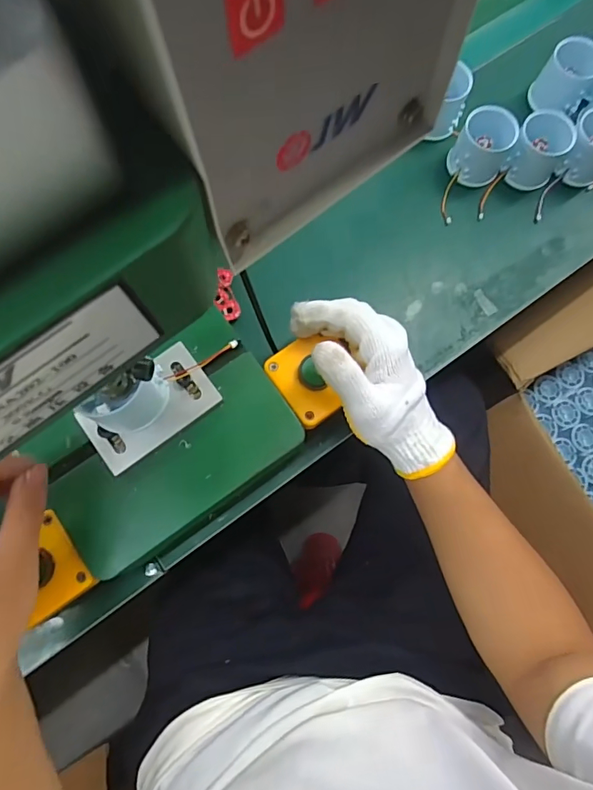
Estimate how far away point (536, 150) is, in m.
0.453
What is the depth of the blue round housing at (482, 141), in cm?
48.0
